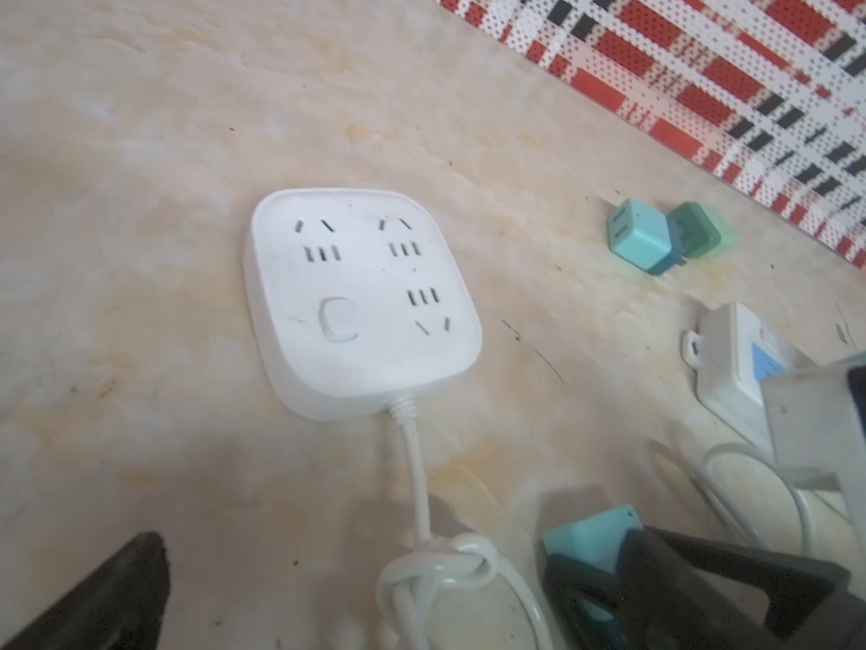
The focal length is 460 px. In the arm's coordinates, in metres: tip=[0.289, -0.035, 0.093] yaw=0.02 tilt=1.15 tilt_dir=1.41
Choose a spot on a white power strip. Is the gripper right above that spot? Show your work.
White power strip: at (361, 303)
Going straight down, the gripper lands at: (292, 607)
Error right in the picture ~ 0.009 m
Error up in the picture ~ 0.099 m
Picture right, in the arm's axes = (cos(yaw), sin(yaw)) = (cos(0.02), sin(0.02)) = (1.000, 0.020)
Picture up, in the arm's axes = (-sin(yaw), cos(yaw)) = (-0.020, 1.000)
Move = error right * picture right + error up * picture up = 0.009 * (1.000, 0.020) + 0.099 * (-0.020, 1.000) = (0.007, 0.099) m
Target = tip + move = (0.289, -0.035) + (0.007, 0.099) = (0.296, 0.064) m
Length of the move = sqrt(0.007**2 + 0.099**2) = 0.099 m
Lined up (within 0.02 m)? 0.099 >= 0.02, so no
